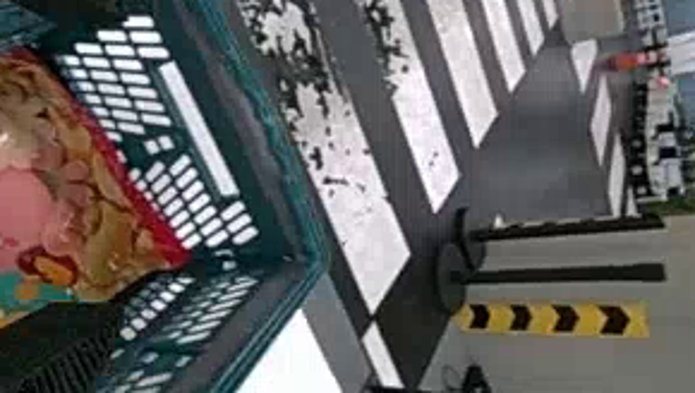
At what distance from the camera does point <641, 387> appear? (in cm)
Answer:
The depth is 226 centimeters.
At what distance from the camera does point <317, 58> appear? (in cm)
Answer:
The depth is 187 centimeters.
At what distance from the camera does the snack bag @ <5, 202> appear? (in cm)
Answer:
The depth is 25 centimeters.
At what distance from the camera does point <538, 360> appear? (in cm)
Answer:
The depth is 246 centimeters.
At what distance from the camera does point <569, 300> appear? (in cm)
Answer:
The depth is 240 centimeters.
